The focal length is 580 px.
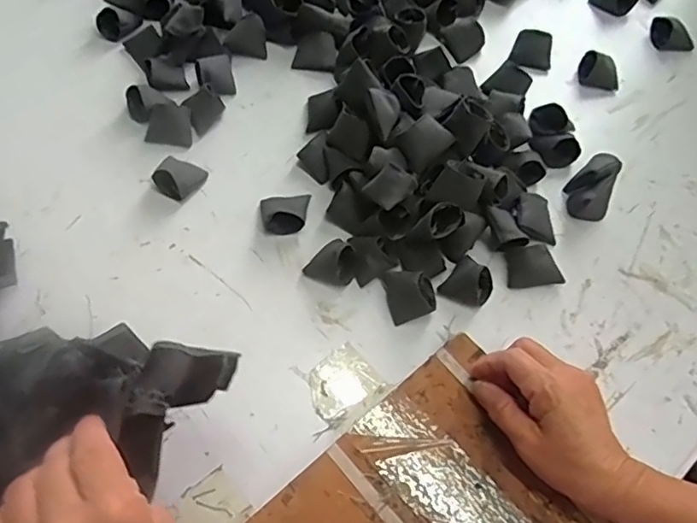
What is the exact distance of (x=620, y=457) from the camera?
14.66 inches

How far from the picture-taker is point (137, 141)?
0.553m

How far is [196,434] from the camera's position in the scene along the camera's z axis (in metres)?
0.429

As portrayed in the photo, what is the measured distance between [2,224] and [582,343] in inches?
19.58

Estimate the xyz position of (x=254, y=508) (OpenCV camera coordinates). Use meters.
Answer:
(-0.065, 0.171, 0.404)

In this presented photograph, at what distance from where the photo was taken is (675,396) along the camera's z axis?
449 mm

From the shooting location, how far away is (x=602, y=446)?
0.371 m

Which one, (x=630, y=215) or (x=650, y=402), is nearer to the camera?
(x=650, y=402)

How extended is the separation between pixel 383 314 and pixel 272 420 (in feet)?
0.397

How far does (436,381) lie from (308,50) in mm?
361

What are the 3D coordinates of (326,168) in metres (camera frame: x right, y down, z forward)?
(-0.020, -0.084, 0.527)

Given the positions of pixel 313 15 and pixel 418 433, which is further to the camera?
pixel 313 15

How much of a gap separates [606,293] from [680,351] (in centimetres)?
7.0

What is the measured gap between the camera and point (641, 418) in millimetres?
443

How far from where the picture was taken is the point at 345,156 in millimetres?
519

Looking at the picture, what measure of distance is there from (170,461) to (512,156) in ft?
1.272

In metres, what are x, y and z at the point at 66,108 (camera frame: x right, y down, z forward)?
(-0.283, -0.154, 0.585)

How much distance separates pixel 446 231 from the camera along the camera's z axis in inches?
18.58

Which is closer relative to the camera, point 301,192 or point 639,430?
point 639,430

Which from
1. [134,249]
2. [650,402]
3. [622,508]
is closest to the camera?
[622,508]

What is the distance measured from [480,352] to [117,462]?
0.894 ft

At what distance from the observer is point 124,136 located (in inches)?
21.90

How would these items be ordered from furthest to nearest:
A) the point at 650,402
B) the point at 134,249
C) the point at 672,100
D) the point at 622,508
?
the point at 672,100, the point at 134,249, the point at 650,402, the point at 622,508
